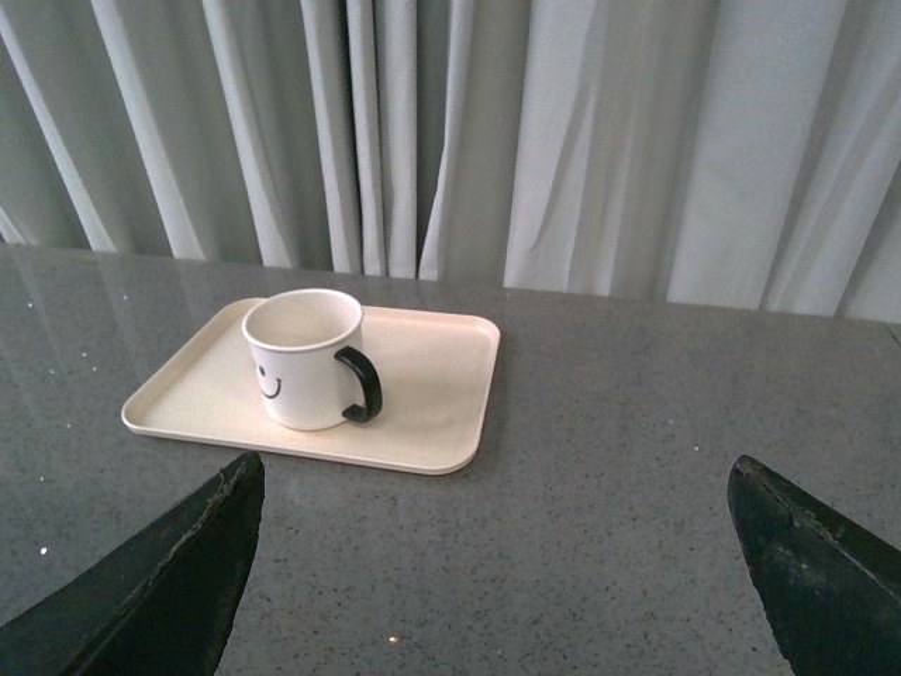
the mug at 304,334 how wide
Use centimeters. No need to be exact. 9
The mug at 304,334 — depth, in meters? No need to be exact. 0.50
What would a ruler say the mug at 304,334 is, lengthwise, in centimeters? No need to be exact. 12
